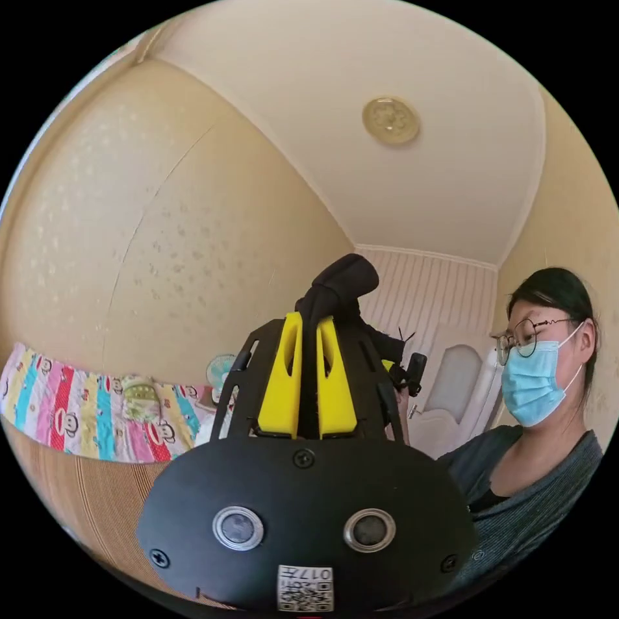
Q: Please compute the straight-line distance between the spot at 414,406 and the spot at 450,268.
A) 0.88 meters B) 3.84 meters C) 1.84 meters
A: C) 1.84 meters
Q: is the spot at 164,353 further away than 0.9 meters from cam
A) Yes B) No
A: A) Yes
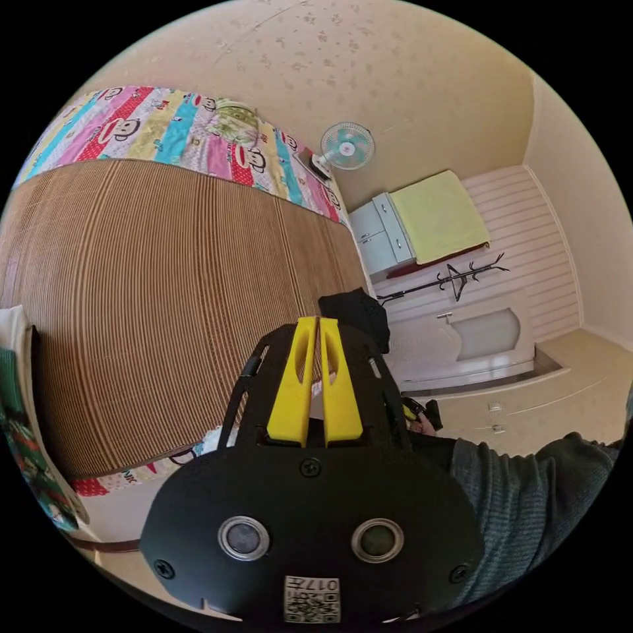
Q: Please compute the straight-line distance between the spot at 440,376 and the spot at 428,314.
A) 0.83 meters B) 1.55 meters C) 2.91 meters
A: A) 0.83 meters
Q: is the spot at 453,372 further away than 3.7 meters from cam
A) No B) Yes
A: A) No
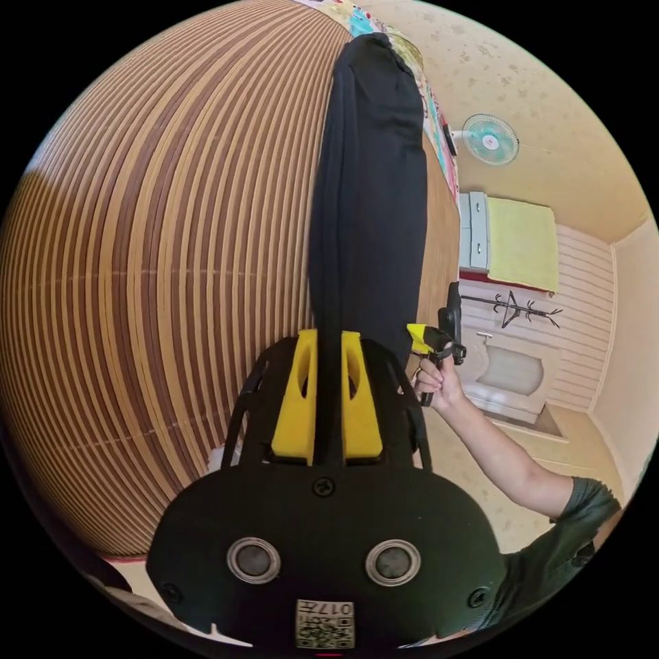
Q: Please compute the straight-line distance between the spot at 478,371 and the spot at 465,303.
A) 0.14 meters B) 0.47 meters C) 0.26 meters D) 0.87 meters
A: D) 0.87 meters
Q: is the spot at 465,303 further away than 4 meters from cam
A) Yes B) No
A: B) No
